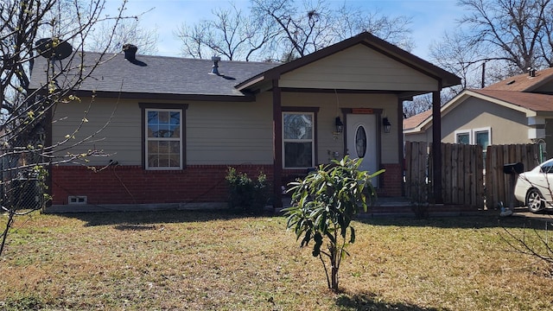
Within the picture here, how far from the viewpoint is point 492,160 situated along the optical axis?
12922 mm

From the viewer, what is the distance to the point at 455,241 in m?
8.70

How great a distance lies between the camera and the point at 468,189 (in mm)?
12625

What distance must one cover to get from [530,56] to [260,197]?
32.0 metres

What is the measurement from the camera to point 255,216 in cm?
1173

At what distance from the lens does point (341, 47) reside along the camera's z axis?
39.7ft

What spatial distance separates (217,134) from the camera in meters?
13.6

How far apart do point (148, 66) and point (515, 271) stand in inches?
455

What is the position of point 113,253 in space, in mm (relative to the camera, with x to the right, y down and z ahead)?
(-2483, 1495, 7625)

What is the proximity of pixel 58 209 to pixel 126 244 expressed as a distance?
4.84 m

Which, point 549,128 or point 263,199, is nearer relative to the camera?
point 263,199

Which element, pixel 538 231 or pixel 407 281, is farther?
pixel 538 231

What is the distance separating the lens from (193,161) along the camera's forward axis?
13375 millimetres

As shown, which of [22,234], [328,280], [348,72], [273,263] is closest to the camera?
[328,280]

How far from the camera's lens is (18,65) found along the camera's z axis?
327 cm

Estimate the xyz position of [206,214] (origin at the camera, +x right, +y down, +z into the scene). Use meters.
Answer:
(-1.72, 1.44, 12.20)

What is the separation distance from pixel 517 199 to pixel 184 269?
10112 mm

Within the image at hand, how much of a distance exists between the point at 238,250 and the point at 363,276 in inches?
86.4

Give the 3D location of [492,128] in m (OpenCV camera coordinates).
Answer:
(8.05, -1.01, 18.59)

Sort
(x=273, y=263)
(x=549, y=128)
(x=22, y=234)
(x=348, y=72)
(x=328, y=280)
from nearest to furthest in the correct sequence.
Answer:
(x=328, y=280), (x=273, y=263), (x=22, y=234), (x=348, y=72), (x=549, y=128)

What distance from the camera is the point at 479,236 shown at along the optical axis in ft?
30.2

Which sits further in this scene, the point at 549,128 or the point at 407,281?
the point at 549,128

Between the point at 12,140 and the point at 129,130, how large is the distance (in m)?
9.72
